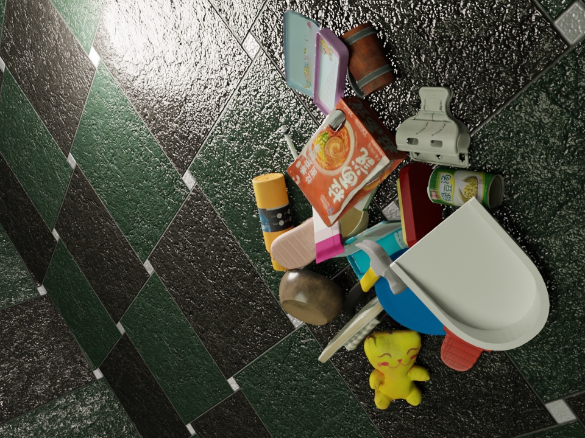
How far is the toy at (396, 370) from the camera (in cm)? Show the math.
Edges: (384, 331), (384, 409)
True span ≈ 17.6 cm
Span in the image = 409 − 331 = 78 px
Focal length ≈ 560 px
Distance = focal length × true span / span in the image = 560 × 17.6 / 78 = 126.4 cm
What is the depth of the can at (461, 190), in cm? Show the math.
Edges: (428, 184), (504, 193)
True span ≈ 13.7 cm
Span in the image = √((504 − 428)² + (193 − 184)²) = 77 px
Distance = focal length × true span / span in the image = 560 × 13.7 / 77 = 99.6 cm
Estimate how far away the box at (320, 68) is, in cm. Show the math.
Edges: (288, 10), (328, 114)
True span ≈ 21.6 cm
Span in the image = √((328 − 288)² + (114 − 10)²) = 111 px
Distance = focal length × true span / span in the image = 560 × 21.6 / 111 = 109.0 cm
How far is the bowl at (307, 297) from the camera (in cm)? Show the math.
Edges: (279, 297), (343, 297)
True span ≈ 15.2 cm
Span in the image = 343 − 279 = 64 px
Distance = focal length × true span / span in the image = 560 × 15.2 / 64 = 133.0 cm
